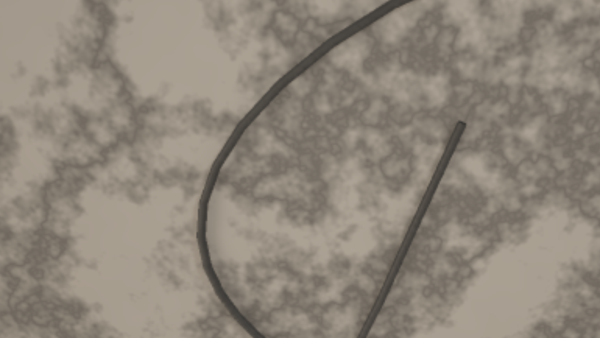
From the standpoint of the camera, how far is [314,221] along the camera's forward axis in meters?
0.264

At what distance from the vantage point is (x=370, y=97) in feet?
0.792

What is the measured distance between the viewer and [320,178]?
256mm

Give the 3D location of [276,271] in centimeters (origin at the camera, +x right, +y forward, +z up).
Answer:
(-1.0, 27.5, -4.6)

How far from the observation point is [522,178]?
0.803ft

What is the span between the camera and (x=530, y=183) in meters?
0.245

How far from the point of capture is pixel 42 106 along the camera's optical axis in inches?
10.27

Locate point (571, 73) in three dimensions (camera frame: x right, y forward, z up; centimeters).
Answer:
(10.6, 22.7, 3.7)

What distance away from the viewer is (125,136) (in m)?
0.261

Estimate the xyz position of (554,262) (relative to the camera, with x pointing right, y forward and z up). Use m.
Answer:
(0.112, 0.256, -0.041)

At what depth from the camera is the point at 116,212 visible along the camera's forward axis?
0.274 metres

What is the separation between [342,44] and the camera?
236mm
